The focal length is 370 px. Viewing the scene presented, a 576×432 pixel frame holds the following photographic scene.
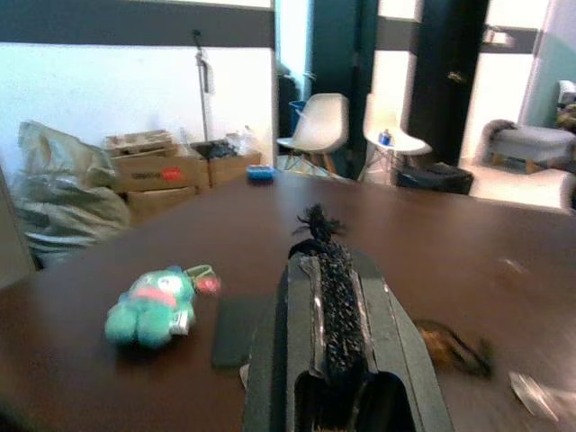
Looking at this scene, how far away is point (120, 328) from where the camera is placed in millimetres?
320

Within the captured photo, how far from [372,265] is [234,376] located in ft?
0.824

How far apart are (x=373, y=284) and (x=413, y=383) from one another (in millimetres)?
25

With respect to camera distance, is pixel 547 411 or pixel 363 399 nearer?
pixel 363 399

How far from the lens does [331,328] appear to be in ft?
0.241

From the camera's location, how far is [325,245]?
0.341 feet

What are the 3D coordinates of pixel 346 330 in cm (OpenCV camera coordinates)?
(1.2, 2.4, 7.4)

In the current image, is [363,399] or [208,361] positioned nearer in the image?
[363,399]

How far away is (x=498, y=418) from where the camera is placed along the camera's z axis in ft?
0.868

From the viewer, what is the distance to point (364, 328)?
7.4 cm

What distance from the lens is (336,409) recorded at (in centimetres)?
6.9

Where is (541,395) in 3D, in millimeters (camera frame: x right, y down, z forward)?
(194, 140, 281)

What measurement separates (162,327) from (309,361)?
11.36 inches

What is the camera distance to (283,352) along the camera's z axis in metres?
0.071

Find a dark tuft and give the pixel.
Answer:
[317, 220]

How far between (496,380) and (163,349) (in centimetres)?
28.5

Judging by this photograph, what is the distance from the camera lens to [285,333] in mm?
75

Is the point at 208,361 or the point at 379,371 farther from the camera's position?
the point at 208,361
